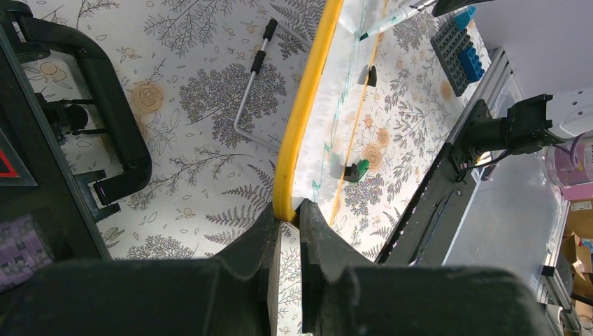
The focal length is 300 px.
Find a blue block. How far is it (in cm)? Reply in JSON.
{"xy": [470, 62], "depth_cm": 59.9}
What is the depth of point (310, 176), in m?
0.155
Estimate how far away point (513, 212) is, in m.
0.717
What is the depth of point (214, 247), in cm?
30.8
